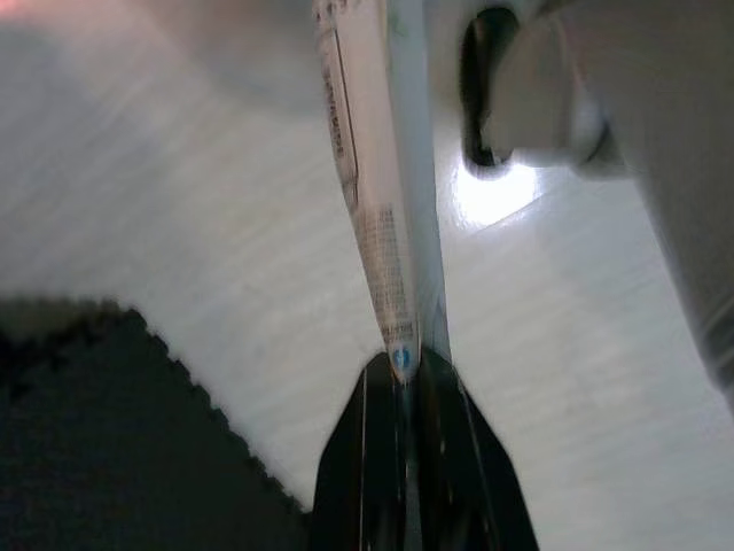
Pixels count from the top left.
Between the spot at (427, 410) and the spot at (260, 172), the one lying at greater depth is the spot at (260, 172).
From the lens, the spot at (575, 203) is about 0.544 metres away.
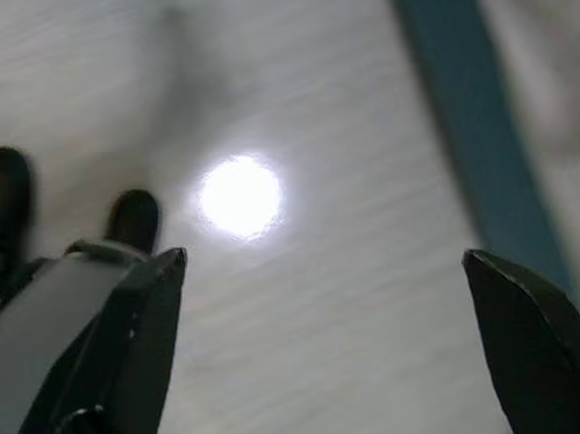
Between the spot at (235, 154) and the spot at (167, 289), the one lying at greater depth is the spot at (235, 154).
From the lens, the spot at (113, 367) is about 0.071 metres away.
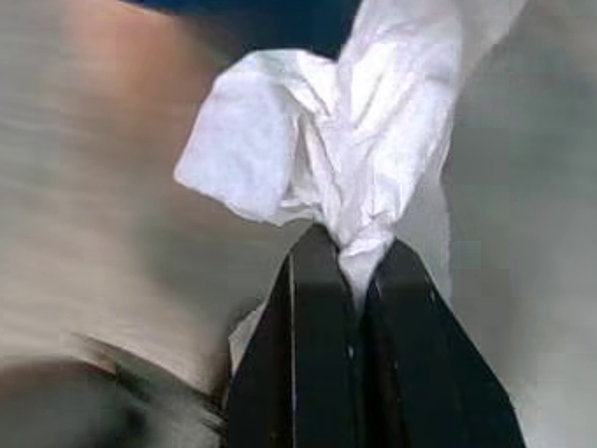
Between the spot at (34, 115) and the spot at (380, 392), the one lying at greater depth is the spot at (34, 115).
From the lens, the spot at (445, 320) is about 0.081 metres away.
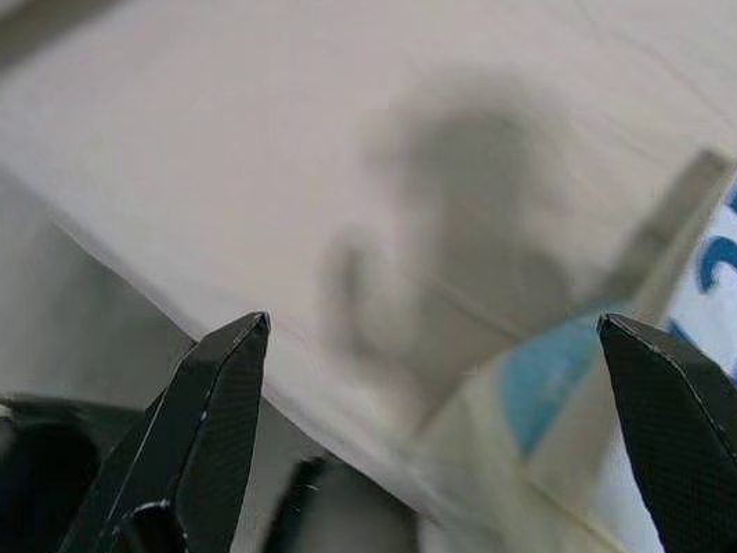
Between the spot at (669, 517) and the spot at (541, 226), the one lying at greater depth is the spot at (541, 226).
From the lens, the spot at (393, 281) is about 0.228 metres away.
